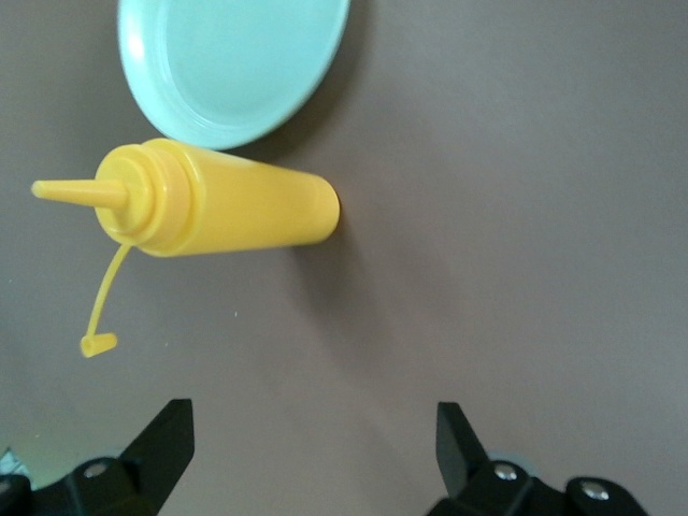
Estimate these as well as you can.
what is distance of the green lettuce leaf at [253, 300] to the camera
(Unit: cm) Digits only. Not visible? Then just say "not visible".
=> not visible
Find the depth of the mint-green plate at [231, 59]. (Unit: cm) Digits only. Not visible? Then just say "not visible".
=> 30.7
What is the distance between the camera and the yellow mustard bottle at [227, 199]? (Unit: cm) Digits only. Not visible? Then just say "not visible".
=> 17.3
